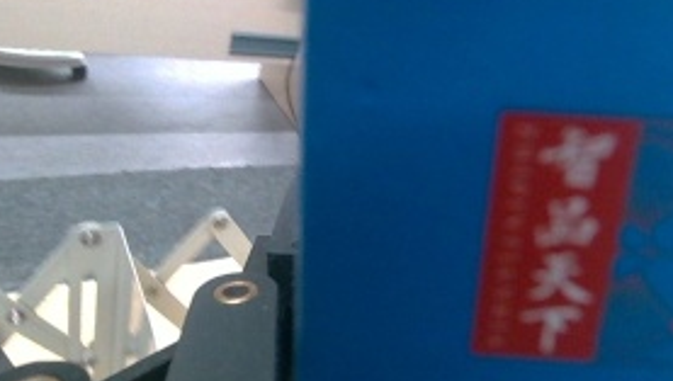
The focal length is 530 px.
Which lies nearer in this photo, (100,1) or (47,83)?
(100,1)

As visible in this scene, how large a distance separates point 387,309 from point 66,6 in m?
1.433

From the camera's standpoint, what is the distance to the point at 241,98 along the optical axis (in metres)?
2.068

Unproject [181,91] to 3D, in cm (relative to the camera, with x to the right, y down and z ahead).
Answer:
(-57.8, -37.3, 198.5)

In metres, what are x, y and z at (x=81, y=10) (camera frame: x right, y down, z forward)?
(-0.613, -0.433, 1.280)

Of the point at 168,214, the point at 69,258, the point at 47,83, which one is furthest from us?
the point at 47,83

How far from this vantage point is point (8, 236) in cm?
124.6

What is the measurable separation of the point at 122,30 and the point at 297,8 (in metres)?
0.473

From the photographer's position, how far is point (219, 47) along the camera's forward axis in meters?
1.491

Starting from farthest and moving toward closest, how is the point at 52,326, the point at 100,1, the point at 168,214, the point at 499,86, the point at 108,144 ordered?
the point at 108,144
the point at 168,214
the point at 100,1
the point at 52,326
the point at 499,86

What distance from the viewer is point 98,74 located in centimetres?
192.9

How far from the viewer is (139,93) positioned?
1.894 metres

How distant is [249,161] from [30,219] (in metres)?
0.654

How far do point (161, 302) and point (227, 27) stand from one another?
4.126 feet

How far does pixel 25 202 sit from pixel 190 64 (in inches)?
39.96

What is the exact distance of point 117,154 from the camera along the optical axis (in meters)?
1.591

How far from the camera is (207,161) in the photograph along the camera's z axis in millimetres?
1685

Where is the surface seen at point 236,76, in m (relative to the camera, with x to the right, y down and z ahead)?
(-0.412, -0.476, 2.204)

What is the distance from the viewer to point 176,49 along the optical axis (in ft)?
4.730

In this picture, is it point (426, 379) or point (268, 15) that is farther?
point (268, 15)

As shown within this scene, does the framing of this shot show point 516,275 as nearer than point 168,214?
Yes

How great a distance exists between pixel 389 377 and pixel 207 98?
79.72 inches

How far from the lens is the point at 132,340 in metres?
0.290
